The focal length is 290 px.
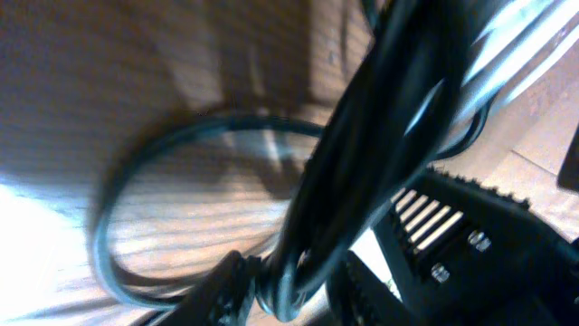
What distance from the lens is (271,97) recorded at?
0.093 metres

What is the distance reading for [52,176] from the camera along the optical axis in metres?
0.065

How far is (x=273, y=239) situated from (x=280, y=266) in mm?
64

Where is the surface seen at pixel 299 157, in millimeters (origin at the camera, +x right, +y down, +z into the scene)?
(3, -3, 124)

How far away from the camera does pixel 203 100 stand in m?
0.078

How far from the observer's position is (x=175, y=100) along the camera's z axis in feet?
0.239

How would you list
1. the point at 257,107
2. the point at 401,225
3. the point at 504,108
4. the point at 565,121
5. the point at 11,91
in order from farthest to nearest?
the point at 565,121 → the point at 504,108 → the point at 401,225 → the point at 257,107 → the point at 11,91

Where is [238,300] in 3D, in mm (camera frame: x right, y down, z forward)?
(-16, 41, 88)

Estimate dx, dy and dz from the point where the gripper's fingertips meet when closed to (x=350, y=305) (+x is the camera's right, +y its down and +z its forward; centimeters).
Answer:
(1.7, 0.4, -1.7)

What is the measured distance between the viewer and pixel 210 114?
0.082 metres

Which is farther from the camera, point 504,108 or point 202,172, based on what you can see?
point 504,108

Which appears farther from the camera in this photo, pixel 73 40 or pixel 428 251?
pixel 428 251

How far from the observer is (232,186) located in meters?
0.107

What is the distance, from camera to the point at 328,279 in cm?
9.2

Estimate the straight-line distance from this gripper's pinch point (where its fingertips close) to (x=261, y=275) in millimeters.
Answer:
12

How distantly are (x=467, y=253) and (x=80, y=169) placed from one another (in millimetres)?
135

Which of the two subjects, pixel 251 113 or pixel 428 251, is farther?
pixel 428 251

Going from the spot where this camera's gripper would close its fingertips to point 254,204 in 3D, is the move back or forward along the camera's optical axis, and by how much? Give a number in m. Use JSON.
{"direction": "forward", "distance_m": 0.028}

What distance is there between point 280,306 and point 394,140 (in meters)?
0.067

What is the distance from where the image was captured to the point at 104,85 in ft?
0.199

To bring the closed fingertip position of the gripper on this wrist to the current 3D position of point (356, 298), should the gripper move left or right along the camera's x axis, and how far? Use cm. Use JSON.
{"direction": "right", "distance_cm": 1.7}

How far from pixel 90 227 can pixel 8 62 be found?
0.151 feet

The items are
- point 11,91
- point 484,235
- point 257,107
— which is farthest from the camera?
point 484,235

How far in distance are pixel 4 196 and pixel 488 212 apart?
148 mm

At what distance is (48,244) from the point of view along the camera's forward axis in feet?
0.242

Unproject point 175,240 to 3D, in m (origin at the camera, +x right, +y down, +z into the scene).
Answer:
(-0.042, 0.028, 0.105)
